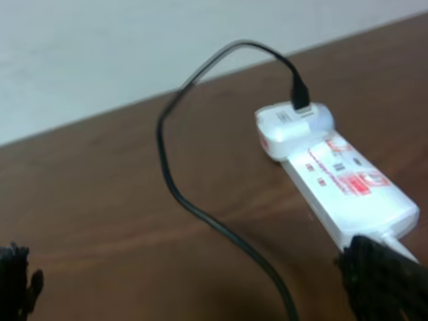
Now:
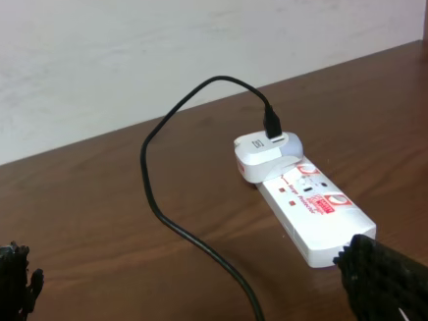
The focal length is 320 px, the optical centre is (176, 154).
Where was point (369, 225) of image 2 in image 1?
[410, 206]
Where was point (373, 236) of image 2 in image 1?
[415, 219]
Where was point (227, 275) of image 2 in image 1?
[250, 258]
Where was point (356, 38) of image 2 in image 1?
out of view
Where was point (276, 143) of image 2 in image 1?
[304, 118]
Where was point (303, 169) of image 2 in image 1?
[333, 144]
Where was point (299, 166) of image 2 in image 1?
[328, 140]
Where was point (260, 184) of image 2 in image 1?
[286, 161]
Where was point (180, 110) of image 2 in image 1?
[199, 82]
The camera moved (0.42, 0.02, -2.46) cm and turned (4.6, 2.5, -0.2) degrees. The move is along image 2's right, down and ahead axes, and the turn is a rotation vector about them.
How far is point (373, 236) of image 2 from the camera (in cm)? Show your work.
Same point in image 1: (415, 219)
Lens distortion: small
Without the rotation = (415, 219) rotated by (-4.6, -2.5, 0.2) degrees = (398, 245)
Parallax in x = 398 - 373 = 25 px
Pixels from centre = 398 - 176 = 222 px
Depth = (focal length * move right - pixels from centre * move ahead) / parallax = (320 * 0.42 - 222 * (-2.46)) / 25 = (134.4 - (-546.12)) / 25 = 680.52 / 25 = 27.2 cm
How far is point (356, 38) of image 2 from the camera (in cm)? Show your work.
Same point in image 1: out of view, so can't triangulate
Depth by eye ≈ 61.6 cm
